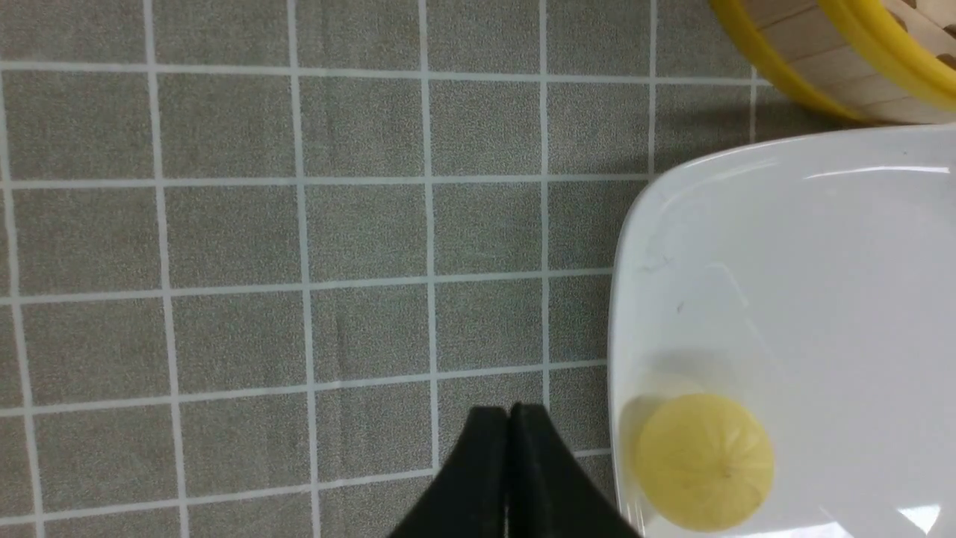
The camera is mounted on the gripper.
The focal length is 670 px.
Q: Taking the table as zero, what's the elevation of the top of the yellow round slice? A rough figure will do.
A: Approx. 47 millimetres.
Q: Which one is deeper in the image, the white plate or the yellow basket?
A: The white plate.
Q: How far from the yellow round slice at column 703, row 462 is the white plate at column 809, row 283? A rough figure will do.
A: Approx. 100 millimetres.
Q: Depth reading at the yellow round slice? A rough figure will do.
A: Approx. 259 millimetres.
